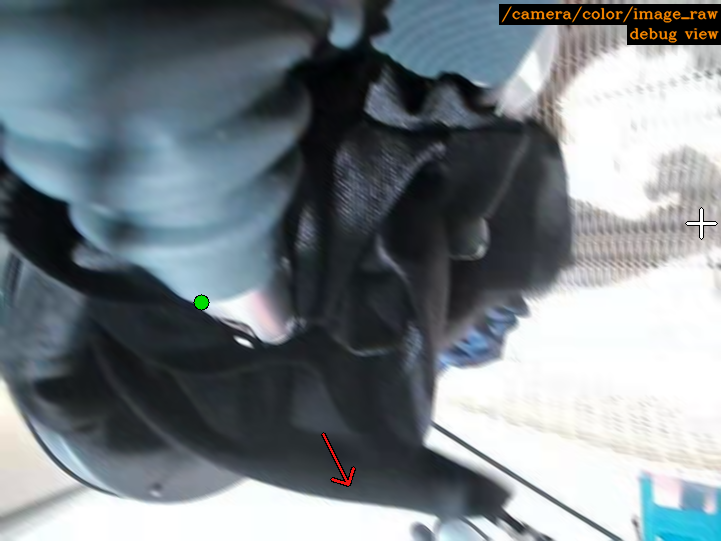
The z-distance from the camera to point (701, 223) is 10.5 inches.
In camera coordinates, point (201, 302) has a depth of 2.8 inches.
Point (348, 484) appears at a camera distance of 4.2 inches.
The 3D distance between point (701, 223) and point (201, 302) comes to 14.2 inches.
